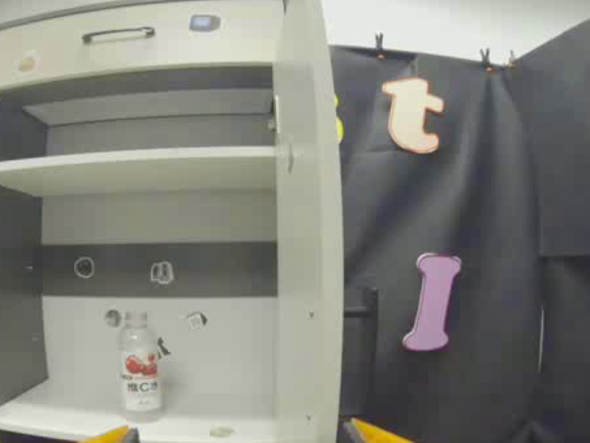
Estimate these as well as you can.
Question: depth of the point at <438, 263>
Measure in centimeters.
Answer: 111.3 centimeters

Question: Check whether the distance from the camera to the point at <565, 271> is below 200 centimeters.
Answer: yep

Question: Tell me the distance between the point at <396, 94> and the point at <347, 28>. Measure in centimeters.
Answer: 31.5 centimeters

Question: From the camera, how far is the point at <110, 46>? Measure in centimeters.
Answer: 53.2 centimeters

